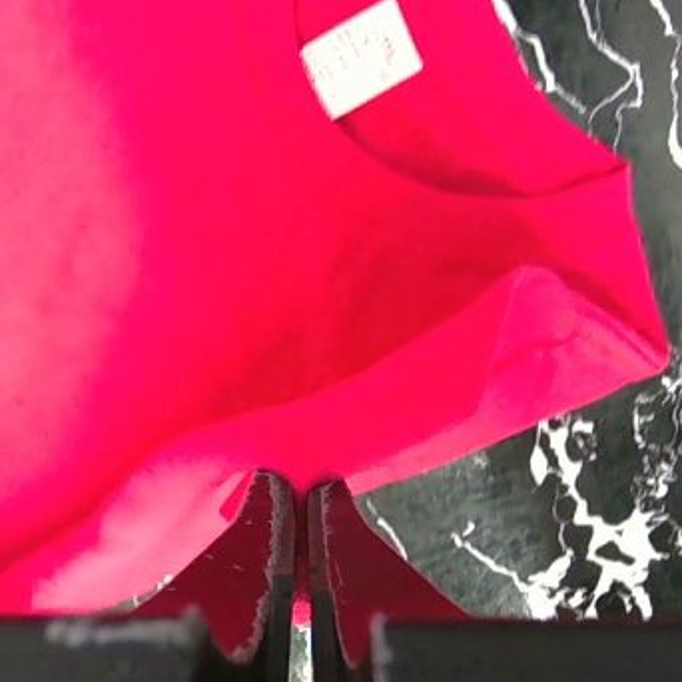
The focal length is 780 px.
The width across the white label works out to 35 millimeters.
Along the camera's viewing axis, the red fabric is 288 millimeters out.
